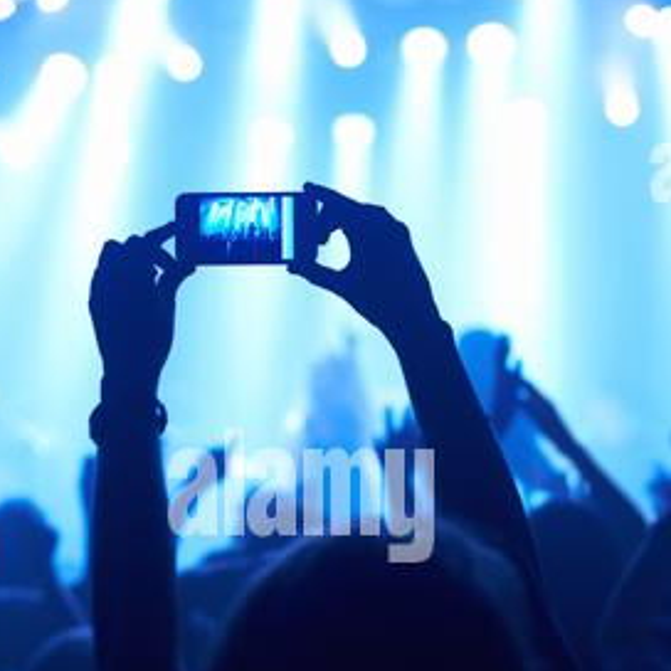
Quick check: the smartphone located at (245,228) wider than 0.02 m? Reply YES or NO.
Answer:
YES
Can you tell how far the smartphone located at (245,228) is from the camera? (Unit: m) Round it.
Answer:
1.6 m
